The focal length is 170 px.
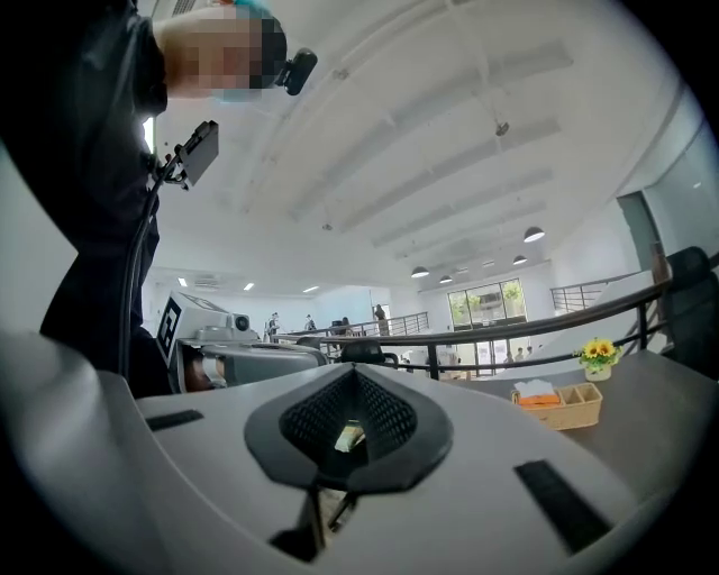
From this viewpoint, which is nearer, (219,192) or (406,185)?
(219,192)

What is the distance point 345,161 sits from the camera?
2.417 metres

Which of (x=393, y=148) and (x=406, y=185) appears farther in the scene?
(x=406, y=185)

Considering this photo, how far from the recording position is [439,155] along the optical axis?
96.15 inches

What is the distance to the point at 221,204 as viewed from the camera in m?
2.511

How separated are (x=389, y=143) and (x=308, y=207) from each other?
6.684 feet

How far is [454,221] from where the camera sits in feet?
14.436

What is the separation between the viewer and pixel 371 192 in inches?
130.80

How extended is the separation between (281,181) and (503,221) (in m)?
5.870

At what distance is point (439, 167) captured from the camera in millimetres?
2718

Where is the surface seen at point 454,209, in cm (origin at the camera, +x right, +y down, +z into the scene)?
(249.0, -195.1, 387.0)

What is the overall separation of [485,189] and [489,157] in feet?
3.506

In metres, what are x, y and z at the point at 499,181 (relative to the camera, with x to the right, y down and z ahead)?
(3.188, -2.338, 2.834)

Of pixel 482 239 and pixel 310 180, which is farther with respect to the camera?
pixel 482 239

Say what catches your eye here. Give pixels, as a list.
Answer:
- holder [558,404]

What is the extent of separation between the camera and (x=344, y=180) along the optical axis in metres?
2.782

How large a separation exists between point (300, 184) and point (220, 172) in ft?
4.498

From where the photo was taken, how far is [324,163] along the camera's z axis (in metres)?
2.402
